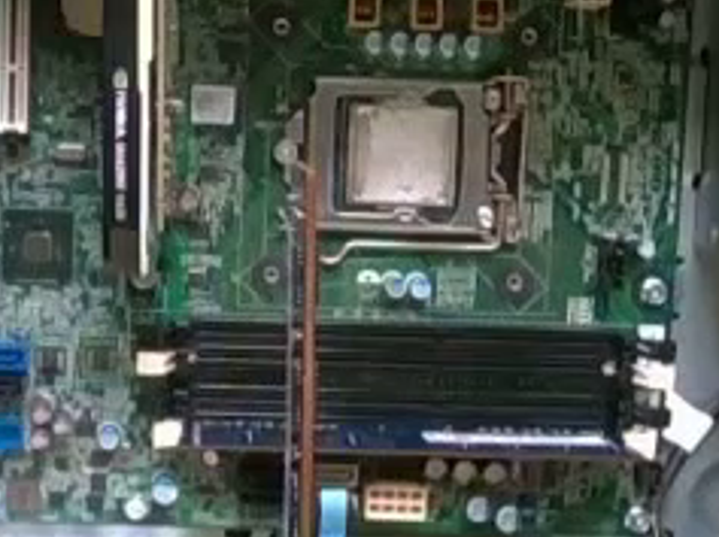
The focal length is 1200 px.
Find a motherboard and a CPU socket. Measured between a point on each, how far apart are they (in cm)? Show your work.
Motherboard: pixel (426, 1), depth ≈ 35.8 cm
CPU socket: pixel (398, 141), depth ≈ 36.0 cm
Offset across the image ≈ 4.2 cm
Depth offset = 36.0 − 35.8 = 0.2 cm
Distance = √(offset across the image² + depth offset²) = √(4.2² + 0.2²) = 4.2 cm
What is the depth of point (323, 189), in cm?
36.1
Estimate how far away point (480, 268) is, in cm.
37.0
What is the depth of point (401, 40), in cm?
35.5
